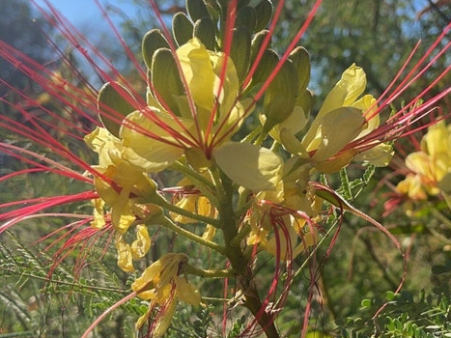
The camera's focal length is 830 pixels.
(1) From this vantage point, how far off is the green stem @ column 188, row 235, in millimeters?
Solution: 280 millimeters
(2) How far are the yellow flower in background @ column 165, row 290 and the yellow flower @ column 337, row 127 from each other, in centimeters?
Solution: 7.9 centimeters
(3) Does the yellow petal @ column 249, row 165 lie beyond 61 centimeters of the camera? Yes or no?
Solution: No
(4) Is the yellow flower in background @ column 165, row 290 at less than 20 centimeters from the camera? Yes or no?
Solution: No
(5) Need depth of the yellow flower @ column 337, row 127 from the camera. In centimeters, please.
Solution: 27.3 centimeters
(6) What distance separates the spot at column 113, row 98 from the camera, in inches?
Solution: 10.8 inches
